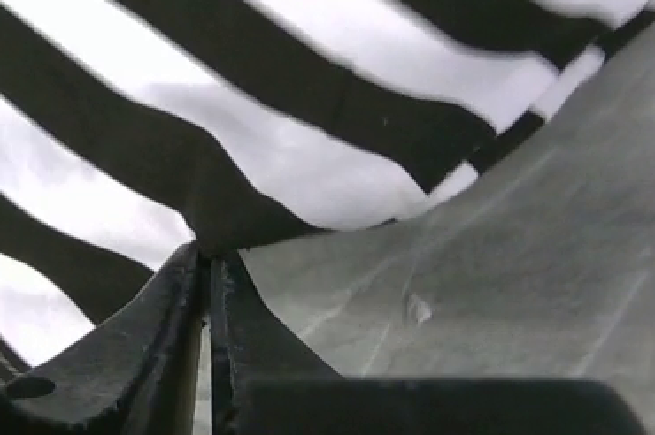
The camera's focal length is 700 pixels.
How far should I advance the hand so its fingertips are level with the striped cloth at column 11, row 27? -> 63 millimetres or so.
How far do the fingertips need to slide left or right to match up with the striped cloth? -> For the striped cloth: 52 millimetres to the left.
